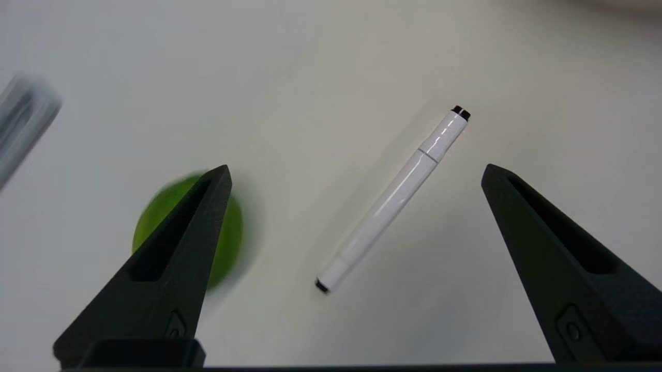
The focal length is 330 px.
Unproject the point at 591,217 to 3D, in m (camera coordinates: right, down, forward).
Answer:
(0.161, 0.017, 0.208)

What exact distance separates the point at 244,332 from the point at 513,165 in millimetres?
230

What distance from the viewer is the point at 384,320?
0.236 meters

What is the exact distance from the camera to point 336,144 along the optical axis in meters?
0.240

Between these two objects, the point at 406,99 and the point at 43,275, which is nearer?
the point at 406,99

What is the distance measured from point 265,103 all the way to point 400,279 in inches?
6.37

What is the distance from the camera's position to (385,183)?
9.21 inches

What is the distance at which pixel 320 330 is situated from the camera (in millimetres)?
246

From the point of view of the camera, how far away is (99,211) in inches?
11.14

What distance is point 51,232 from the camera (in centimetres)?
29.4

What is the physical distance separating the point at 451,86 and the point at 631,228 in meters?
0.142

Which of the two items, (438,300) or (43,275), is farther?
(43,275)

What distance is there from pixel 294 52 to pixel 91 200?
21.4 cm

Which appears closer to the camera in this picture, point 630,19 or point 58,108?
point 630,19

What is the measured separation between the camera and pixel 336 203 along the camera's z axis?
0.791 ft

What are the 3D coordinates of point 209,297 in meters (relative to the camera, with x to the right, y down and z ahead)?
(-0.100, 0.085, 0.264)

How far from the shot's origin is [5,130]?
285 mm

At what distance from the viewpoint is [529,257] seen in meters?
0.092

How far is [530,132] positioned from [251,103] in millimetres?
196

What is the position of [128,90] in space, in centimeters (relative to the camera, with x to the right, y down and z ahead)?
(-17.2, -8.3, 27.4)

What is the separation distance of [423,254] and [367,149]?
0.273ft
